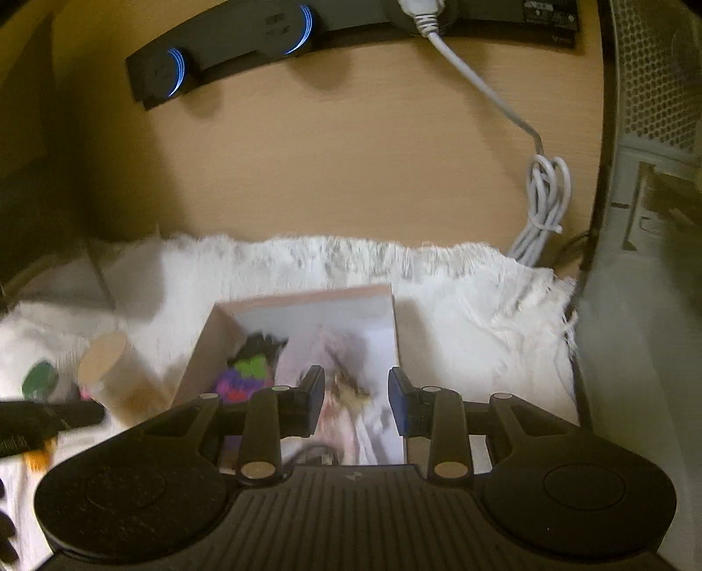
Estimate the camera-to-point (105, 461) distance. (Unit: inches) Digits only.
1.8

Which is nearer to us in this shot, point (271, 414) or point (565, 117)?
point (271, 414)

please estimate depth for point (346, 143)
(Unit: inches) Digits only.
11.7

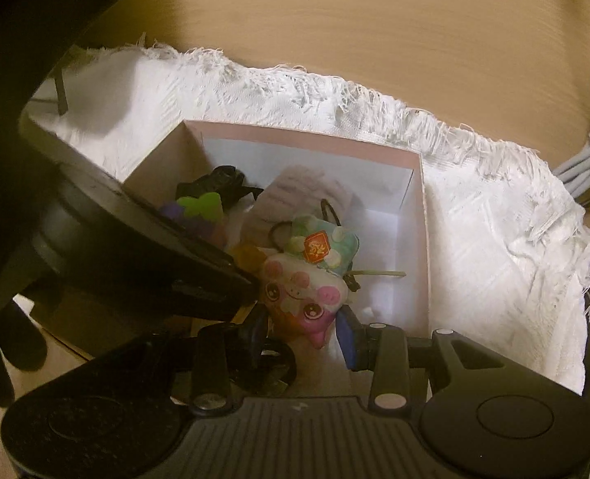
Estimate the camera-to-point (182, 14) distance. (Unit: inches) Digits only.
9.3

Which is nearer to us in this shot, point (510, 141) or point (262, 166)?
point (510, 141)

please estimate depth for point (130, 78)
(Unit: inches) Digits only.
10.8

